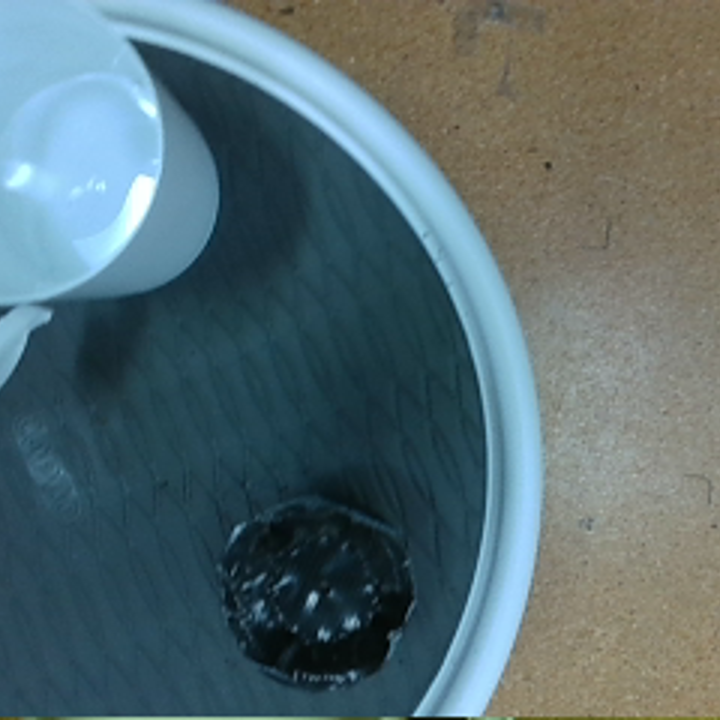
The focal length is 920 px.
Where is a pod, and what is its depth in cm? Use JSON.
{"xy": [316, 586], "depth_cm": 24.8}
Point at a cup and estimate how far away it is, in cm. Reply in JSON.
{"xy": [76, 166], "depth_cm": 27.6}
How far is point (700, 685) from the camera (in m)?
0.46
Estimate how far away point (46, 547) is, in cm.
28.7
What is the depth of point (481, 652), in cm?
27.4
